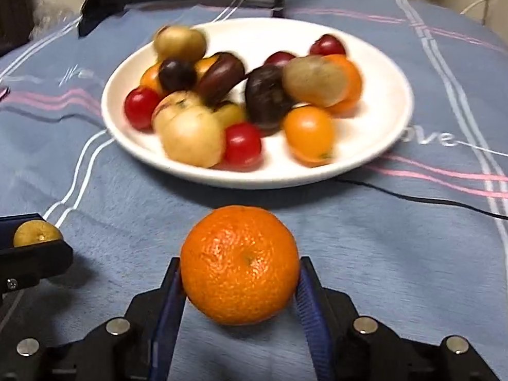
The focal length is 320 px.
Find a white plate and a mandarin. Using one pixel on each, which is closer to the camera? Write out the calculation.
White plate: pixel (385, 108), depth ≈ 22.7 cm
Mandarin: pixel (240, 255), depth ≈ 10.2 cm
Comparison: 10.2 < 22.7
Answer: mandarin
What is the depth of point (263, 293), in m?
0.10
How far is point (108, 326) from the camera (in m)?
0.07
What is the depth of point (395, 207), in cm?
18.2
